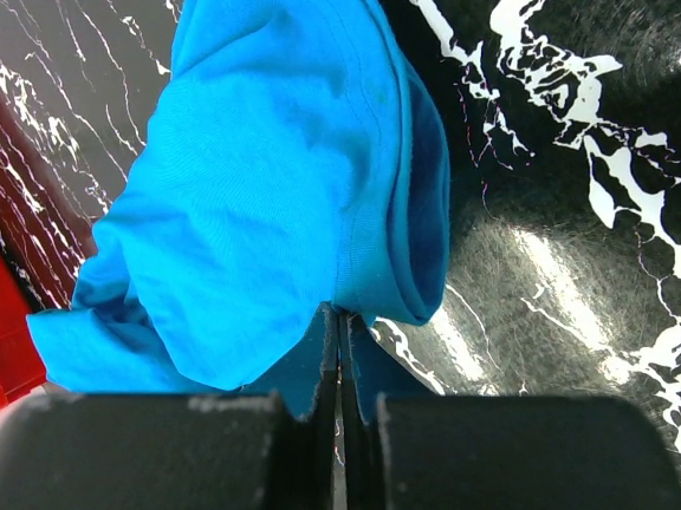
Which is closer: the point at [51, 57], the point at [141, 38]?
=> For the point at [51, 57] versus the point at [141, 38], closer to the camera is the point at [141, 38].
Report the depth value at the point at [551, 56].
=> From where the picture was taken, the point at [551, 56] is about 14.0 cm away.
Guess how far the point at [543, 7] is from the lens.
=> By my estimate, the point at [543, 7] is 13.7 cm from the camera.
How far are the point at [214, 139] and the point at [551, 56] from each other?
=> The real-world distance between the point at [214, 139] and the point at [551, 56] is approximately 13.4 cm.
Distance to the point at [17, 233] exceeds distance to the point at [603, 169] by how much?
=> The depth of the point at [17, 233] minus the depth of the point at [603, 169] comes out to 38.4 cm.
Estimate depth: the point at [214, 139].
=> The picture puts the point at [214, 139] at a depth of 20.1 cm.
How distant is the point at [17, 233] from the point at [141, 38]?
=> The point at [17, 233] lies at a distance from the point at [141, 38] of about 38.4 cm.
